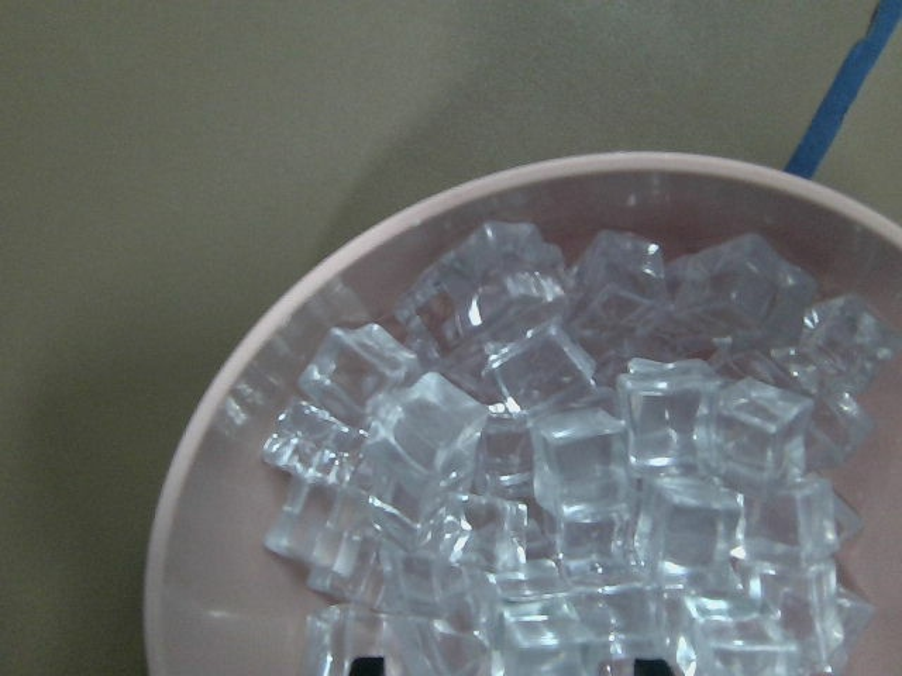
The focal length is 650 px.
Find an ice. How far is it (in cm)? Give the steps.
Pixel: (361, 362)
Opposite edges: (326, 409), (389, 335)
Span in pixels = sqrt((389 - 326)^2 + (409 - 335)^2) = 97 px
True span: about 2.5 cm
Distance from the camera = focal length * true span / span in pixels = 650 * 2.5 / 97 = 16.8 cm
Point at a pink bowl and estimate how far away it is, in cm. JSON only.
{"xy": [227, 606], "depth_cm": 16.7}
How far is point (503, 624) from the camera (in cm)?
17.2
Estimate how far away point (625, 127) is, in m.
0.22
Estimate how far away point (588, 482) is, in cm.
17.1
